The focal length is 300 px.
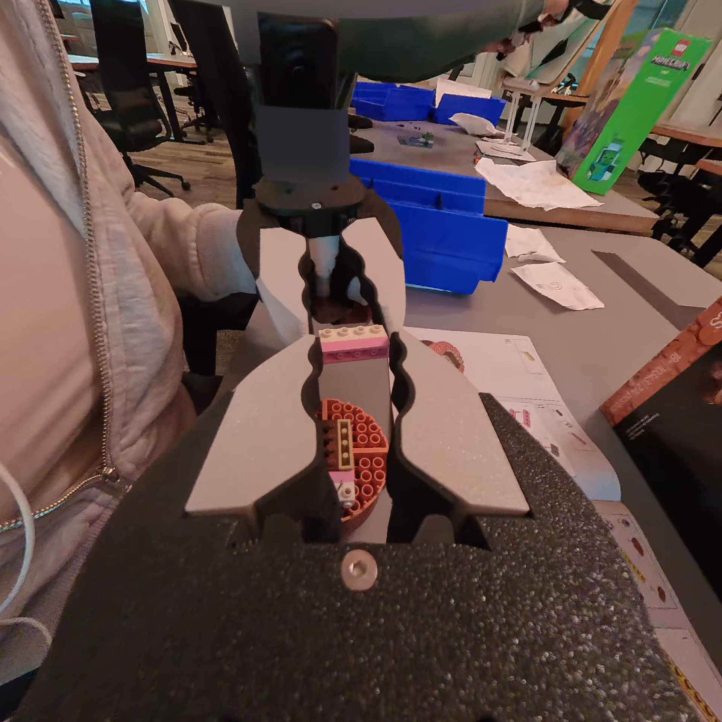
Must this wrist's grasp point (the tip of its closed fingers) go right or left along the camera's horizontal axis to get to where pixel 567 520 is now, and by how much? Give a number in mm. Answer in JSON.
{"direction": "right", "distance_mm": 43}

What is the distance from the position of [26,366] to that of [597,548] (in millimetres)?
215

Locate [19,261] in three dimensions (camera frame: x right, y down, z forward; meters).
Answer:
(-0.160, -0.046, 0.142)

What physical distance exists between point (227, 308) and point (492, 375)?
330 millimetres

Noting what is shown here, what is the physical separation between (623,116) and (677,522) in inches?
31.64

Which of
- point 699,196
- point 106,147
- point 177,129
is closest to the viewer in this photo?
point 106,147

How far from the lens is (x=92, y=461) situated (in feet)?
0.60

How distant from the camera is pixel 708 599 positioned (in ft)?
0.64

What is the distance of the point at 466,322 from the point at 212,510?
1.213 ft

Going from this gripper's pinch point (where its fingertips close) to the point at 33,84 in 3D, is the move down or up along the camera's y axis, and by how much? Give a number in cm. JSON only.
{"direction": "up", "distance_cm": 13.1}

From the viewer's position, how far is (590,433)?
0.28 m

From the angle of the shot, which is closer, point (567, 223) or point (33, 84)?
point (33, 84)

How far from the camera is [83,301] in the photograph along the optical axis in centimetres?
16.7

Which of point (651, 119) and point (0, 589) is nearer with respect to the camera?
point (0, 589)

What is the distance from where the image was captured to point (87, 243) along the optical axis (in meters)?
0.17

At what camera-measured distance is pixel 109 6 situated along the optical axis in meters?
1.57

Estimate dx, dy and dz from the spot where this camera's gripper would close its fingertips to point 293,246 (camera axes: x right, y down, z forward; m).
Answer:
(-0.037, -0.055, 0.031)

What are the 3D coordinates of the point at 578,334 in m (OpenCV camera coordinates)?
(0.278, -0.034, 0.386)

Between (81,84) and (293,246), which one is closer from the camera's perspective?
(293,246)

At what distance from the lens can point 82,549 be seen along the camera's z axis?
0.584 ft

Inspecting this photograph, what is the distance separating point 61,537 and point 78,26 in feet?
16.92

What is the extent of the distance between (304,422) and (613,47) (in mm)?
5676

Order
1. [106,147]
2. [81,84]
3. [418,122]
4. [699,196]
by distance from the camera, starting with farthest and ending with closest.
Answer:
1. [81,84]
2. [699,196]
3. [418,122]
4. [106,147]

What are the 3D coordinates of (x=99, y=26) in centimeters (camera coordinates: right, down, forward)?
(-133.7, -170.7, 154.6)

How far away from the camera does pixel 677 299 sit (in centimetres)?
47.4

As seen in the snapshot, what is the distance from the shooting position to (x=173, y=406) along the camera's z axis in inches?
10.11

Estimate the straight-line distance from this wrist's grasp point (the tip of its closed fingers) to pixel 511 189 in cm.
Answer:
65.4
